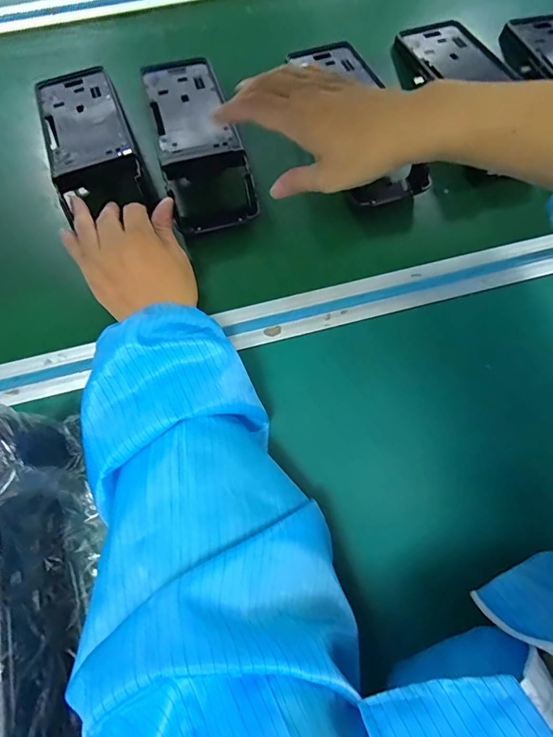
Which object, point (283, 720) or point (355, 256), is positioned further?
point (355, 256)

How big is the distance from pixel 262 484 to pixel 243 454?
0.024m

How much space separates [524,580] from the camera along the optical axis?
9.91 inches

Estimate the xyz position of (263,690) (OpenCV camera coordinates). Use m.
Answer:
(-0.006, 0.146, 0.181)

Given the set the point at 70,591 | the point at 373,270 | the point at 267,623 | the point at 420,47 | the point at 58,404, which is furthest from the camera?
the point at 420,47

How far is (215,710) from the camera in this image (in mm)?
179

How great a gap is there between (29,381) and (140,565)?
0.208m

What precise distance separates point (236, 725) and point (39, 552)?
186 mm

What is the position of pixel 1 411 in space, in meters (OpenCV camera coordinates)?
(-0.185, 0.029, 0.269)

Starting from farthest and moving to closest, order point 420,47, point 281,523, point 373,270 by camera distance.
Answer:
point 420,47 → point 373,270 → point 281,523

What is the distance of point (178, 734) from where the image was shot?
0.591ft

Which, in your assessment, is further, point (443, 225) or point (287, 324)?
point (443, 225)

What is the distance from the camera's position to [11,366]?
0.355 meters

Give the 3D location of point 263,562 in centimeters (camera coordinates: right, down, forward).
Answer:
(-0.8, 11.5, 23.7)

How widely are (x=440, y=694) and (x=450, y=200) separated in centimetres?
41.4

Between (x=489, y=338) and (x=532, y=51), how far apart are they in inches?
13.35

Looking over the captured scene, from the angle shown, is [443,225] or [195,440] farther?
[443,225]

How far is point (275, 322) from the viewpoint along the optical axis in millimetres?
374

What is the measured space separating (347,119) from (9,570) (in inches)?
14.43

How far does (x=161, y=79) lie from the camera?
16.97 inches

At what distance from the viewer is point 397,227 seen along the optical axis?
0.409 m

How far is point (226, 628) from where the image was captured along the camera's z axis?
0.193 meters

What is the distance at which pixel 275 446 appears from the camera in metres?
0.338
